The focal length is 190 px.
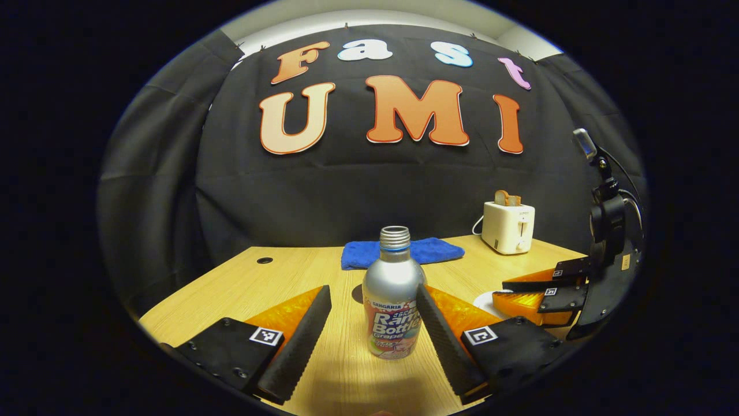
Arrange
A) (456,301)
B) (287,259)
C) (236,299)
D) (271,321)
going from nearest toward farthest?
1. (271,321)
2. (456,301)
3. (236,299)
4. (287,259)

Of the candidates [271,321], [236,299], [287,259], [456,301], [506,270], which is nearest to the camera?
[271,321]

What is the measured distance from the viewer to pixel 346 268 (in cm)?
44.6

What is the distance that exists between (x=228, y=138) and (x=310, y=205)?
1.599 ft

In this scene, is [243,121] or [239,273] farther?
[243,121]

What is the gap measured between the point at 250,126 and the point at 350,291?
718 mm

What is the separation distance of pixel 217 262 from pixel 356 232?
0.599 metres

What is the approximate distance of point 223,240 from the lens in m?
0.554

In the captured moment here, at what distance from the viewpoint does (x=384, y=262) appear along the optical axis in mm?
149

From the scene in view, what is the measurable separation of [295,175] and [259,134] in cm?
24.8

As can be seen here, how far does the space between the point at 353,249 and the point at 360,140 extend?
37.9cm

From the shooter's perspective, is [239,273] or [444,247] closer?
[239,273]

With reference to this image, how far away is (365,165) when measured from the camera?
554mm

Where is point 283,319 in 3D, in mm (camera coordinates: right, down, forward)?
(-53, 77, 87)

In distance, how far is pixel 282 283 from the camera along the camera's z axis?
0.358m

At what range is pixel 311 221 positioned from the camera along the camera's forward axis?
588mm

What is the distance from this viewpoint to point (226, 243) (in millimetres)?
564

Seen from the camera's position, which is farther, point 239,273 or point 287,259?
point 287,259

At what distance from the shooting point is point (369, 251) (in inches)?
19.95

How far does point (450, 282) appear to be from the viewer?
0.342 meters

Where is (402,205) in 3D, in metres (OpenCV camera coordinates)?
(0.108, -0.020, 0.590)

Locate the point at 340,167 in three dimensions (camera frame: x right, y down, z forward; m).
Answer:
(-0.088, -0.151, 0.555)

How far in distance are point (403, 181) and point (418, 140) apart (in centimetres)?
16.0
